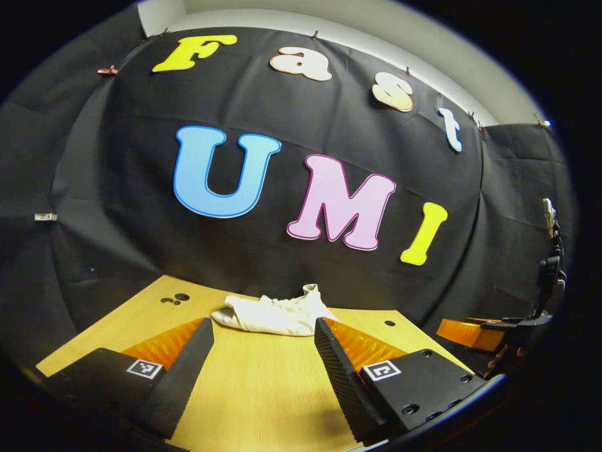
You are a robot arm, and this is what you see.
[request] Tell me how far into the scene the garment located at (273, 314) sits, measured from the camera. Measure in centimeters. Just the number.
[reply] 59
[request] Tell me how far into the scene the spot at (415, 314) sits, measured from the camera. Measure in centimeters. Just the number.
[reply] 90
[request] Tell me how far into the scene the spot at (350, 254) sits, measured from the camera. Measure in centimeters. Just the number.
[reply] 74
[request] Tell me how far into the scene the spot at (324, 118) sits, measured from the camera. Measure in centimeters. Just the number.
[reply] 60
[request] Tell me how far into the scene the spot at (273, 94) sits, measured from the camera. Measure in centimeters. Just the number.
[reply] 55
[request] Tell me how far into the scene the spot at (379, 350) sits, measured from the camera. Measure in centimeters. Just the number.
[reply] 9
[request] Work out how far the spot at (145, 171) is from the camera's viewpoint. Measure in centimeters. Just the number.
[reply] 53
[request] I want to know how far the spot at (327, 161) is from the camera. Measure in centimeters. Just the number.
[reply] 63
